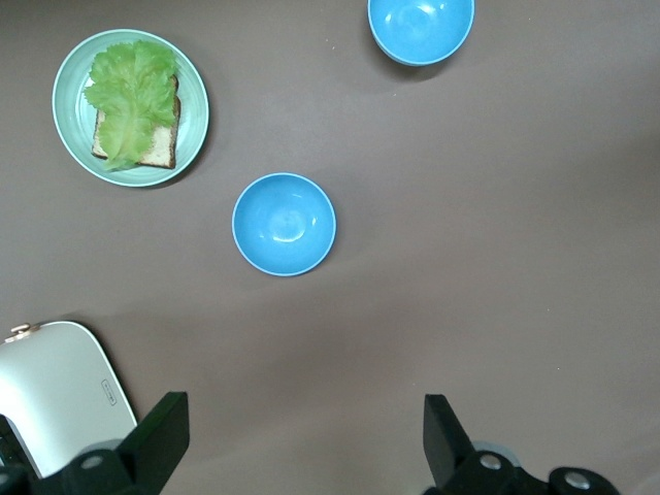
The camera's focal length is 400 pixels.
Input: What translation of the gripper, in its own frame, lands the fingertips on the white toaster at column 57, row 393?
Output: left 315 millimeters, down 130 millimeters, forward 290 millimeters
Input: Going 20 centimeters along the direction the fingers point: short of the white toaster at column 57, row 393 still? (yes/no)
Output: yes
